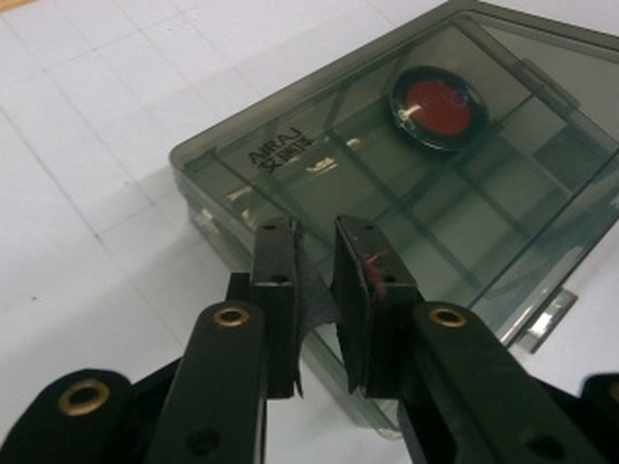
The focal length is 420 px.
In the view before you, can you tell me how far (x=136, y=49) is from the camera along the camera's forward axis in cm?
23.8

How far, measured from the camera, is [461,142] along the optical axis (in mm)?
246

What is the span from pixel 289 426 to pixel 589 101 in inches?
9.24

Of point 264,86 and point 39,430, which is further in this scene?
point 264,86

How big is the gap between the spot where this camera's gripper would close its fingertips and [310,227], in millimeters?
101

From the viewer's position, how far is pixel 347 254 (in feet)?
0.312

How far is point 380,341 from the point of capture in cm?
7.8

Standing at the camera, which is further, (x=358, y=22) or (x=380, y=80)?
(x=358, y=22)

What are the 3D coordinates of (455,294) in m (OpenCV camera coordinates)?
(0.073, 0.032, 0.219)

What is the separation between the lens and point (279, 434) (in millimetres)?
173

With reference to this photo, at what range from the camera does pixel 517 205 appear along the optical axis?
9.94 inches

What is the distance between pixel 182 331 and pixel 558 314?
0.628 ft

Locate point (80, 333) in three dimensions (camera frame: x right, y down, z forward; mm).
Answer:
(-97, 43, 169)

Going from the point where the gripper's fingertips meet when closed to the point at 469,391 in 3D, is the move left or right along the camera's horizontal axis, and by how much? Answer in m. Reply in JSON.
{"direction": "right", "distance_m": 0.021}

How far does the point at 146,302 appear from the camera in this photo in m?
0.181

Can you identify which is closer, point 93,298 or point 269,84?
point 93,298

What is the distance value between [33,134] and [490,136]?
260 mm

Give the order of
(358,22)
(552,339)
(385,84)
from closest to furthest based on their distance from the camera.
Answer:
1. (552,339)
2. (385,84)
3. (358,22)

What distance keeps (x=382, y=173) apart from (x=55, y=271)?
173mm

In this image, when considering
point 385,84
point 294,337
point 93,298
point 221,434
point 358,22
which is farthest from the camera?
point 358,22

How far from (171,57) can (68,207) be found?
11.0 cm

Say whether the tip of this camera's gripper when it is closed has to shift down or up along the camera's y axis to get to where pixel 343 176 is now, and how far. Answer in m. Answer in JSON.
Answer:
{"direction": "up", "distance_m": 0.038}

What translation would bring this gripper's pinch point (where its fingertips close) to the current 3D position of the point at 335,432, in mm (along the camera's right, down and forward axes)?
(11, 77, 65)

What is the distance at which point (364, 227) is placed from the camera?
10.4cm

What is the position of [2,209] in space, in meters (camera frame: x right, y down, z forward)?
(-0.142, -0.010, 0.182)

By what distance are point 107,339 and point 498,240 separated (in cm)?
20.4

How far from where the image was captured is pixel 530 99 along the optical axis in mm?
248
